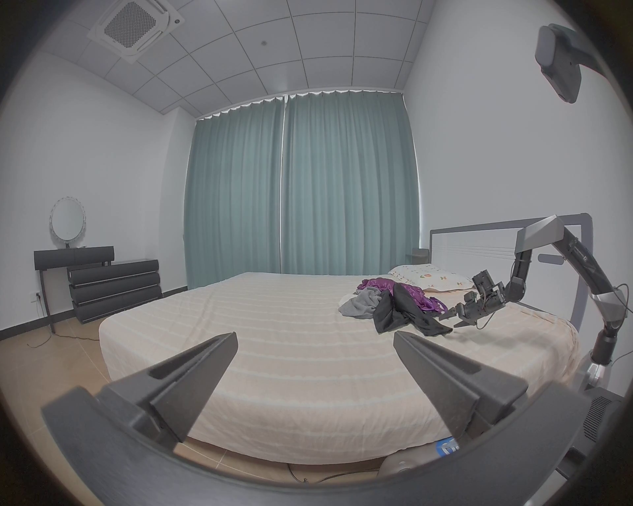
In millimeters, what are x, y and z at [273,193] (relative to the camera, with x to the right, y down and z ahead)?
(-532, -736, 2017)

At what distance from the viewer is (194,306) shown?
74.0 centimetres

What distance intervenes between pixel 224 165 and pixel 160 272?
68.68 inches

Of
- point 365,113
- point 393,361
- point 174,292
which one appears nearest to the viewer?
point 393,361

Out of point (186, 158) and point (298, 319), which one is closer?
point (298, 319)

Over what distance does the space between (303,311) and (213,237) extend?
2.00 m

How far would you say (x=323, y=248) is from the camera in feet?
6.53

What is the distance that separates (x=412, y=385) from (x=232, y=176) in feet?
8.56

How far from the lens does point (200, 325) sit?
22.24 inches

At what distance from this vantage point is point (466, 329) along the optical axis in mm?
488

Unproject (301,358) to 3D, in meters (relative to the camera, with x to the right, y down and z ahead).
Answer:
(-0.041, 0.302, 0.442)

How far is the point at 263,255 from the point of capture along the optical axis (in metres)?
2.08

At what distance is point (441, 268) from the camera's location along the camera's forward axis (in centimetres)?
133.8

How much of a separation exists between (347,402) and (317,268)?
1.73 meters

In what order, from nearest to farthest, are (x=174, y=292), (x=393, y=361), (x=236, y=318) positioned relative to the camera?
(x=393, y=361)
(x=236, y=318)
(x=174, y=292)

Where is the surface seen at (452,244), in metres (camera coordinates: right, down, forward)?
(1.135, -0.072, 1.189)

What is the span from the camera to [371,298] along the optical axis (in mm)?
726

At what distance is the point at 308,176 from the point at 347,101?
1262 millimetres

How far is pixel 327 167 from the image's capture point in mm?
1925

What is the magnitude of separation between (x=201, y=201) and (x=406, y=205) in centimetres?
278.7

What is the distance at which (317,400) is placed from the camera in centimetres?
29.5

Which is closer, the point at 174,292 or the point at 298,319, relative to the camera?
the point at 298,319

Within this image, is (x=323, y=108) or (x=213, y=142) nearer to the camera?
(x=323, y=108)
